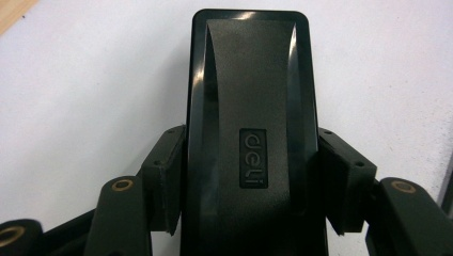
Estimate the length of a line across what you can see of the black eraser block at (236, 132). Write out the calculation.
Physical size ≈ 4.4 cm
Opposite edges: (187, 132), (316, 132)
Size in the image = 316 - 187 = 129 px
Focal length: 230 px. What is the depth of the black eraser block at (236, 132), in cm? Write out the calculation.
Depth = focal length · physical size / size in the image = 230 · 4.4 / 129 = 7.8 cm
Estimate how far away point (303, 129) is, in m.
0.08
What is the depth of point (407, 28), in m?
0.14
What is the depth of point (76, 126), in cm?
12.3
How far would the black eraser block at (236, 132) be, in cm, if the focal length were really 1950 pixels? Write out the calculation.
Depth = focal length · physical size / size in the image = 1950 · 4.4 / 129 = 66.5 cm
